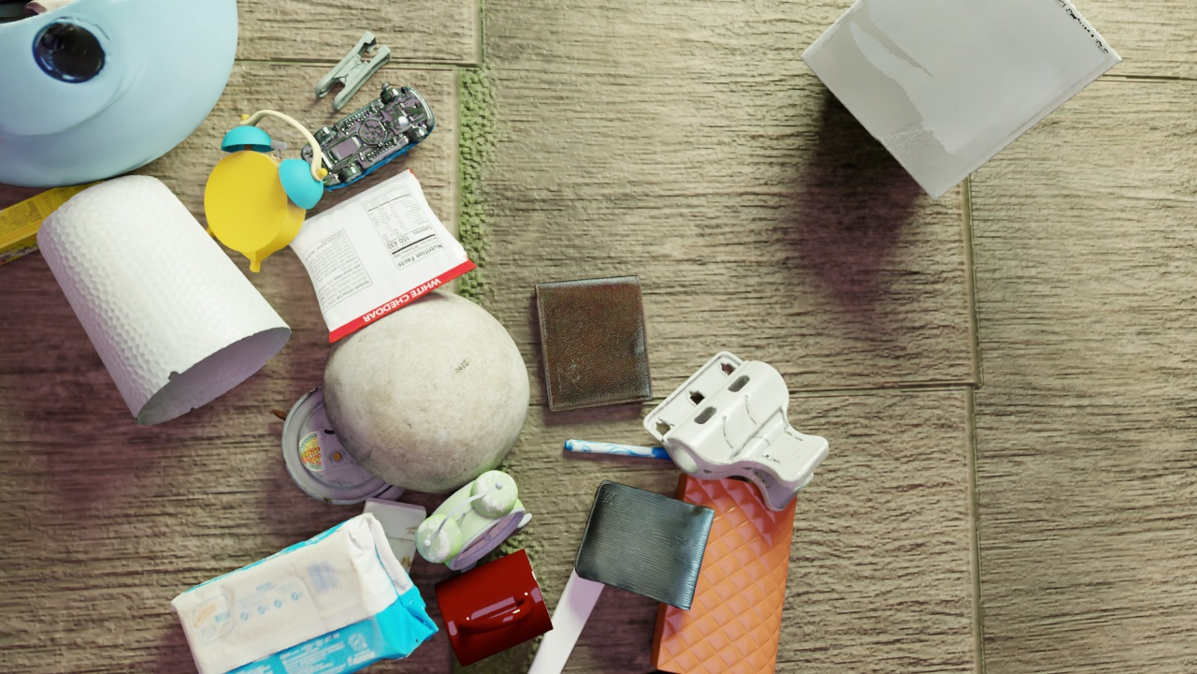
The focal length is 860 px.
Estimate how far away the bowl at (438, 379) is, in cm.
71.0
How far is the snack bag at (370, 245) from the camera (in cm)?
73.1
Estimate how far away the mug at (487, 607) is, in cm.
72.2
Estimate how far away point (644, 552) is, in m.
0.736
